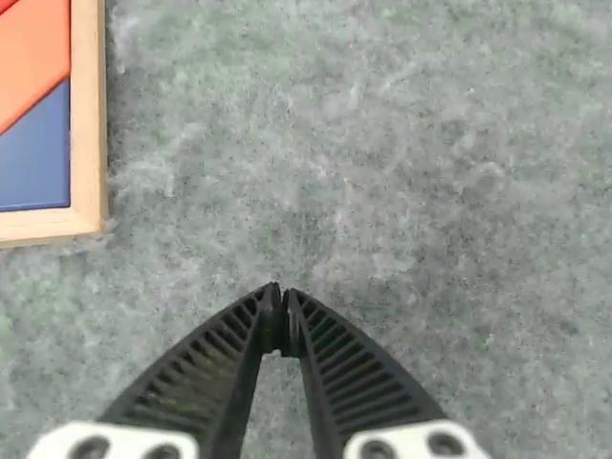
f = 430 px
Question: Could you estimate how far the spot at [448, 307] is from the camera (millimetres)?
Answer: Approximately 161 mm

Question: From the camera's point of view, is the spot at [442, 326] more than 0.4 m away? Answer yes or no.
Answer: No

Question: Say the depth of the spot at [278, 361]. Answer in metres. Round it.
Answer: Approximately 0.15 m

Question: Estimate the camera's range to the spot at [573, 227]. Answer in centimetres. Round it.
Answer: Approximately 18 cm

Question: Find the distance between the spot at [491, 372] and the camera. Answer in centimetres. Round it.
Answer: Approximately 16 cm

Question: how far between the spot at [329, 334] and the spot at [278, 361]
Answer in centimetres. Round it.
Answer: Approximately 5 cm

